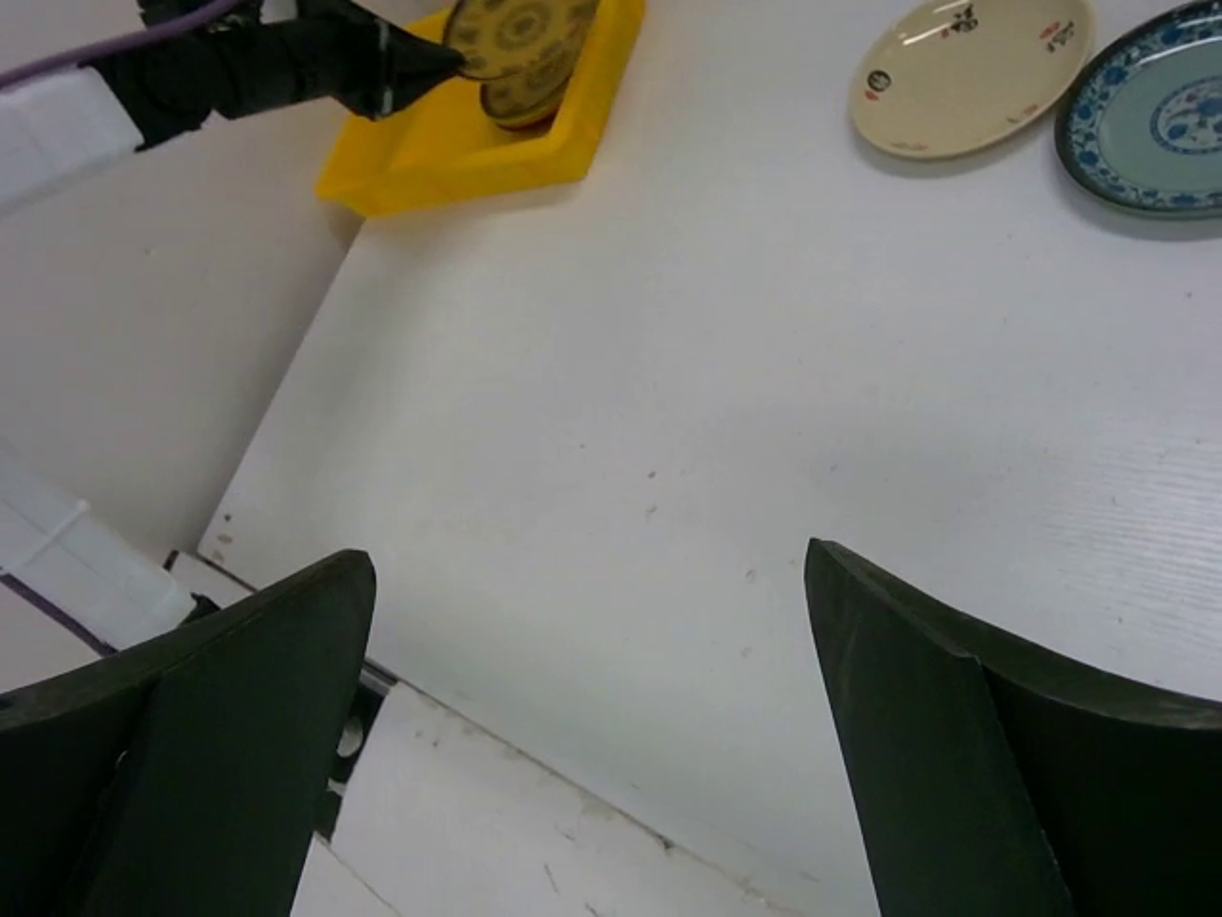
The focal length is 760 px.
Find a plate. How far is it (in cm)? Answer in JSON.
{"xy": [961, 75], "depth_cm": 51.5}
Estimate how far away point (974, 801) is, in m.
0.08
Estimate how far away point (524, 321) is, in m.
0.67
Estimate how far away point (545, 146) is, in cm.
66.4
